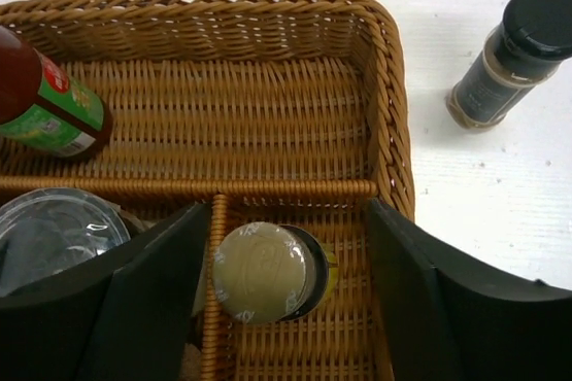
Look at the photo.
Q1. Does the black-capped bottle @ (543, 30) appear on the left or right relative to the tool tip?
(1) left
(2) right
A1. (2)

